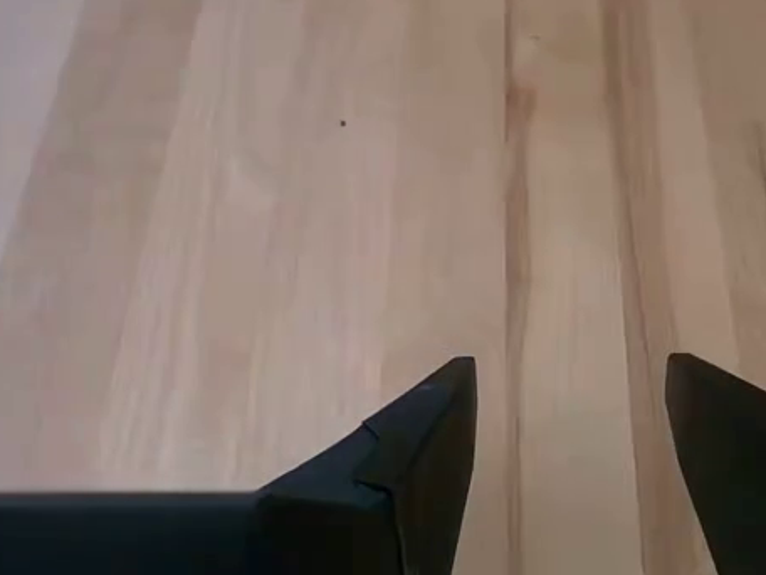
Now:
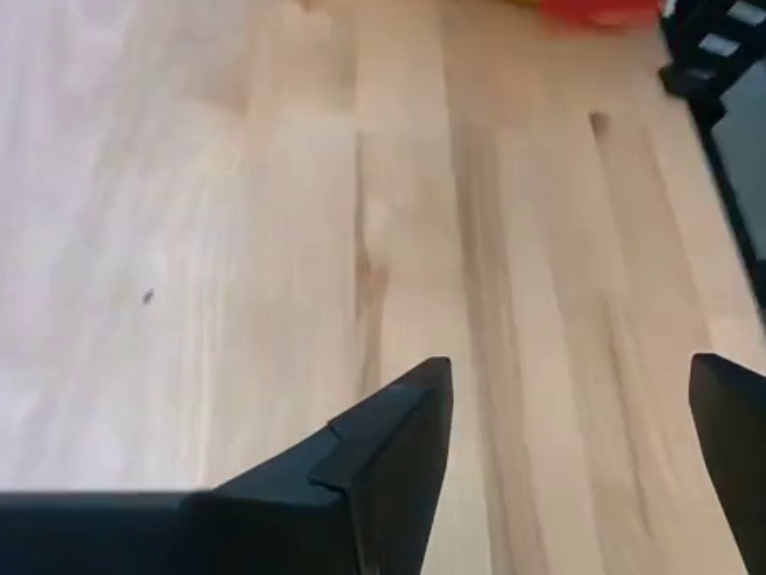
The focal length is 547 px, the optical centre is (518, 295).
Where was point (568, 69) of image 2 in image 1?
out of view
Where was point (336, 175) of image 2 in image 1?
[488, 19]
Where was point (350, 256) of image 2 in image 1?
[501, 88]
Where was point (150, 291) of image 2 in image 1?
[344, 120]
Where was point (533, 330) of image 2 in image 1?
[677, 152]
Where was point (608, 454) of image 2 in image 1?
[753, 270]
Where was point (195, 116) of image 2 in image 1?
out of view
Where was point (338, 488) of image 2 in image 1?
on the gripper
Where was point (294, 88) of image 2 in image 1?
out of view
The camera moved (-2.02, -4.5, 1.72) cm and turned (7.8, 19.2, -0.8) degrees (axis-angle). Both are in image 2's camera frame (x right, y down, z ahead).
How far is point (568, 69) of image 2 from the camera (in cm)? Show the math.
Match in image 1: out of view, so can't triangulate
Depth by eye ~ 34.8 cm
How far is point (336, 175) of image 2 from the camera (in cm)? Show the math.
Match in image 1: (488, 19)
Lens distortion: small
With the camera's turn undone = (488, 19) rotated by (-7.8, -19.2, 0.8) degrees = (304, 89)
Shift in y = 89 - 175 = -86 px
Pixels from centre = 89 - 295 = -206 px
Depth = (focal length * move down - pixels from centre * move ahead) / shift = (547 * (-4.5) - (-206) * 1.72) / (-86) = (-2461.5 - (-354.32)) / (-86) = -2107.18 / (-86) = 24.5 cm
